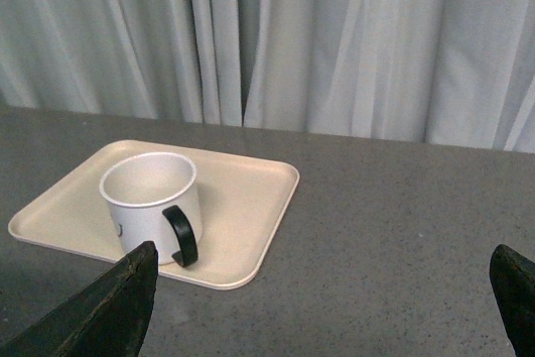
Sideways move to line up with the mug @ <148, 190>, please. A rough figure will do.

0.17 m left

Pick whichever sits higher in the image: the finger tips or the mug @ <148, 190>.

the mug @ <148, 190>

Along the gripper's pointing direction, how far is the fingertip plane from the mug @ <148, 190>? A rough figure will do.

0.30 m

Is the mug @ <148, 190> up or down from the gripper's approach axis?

down

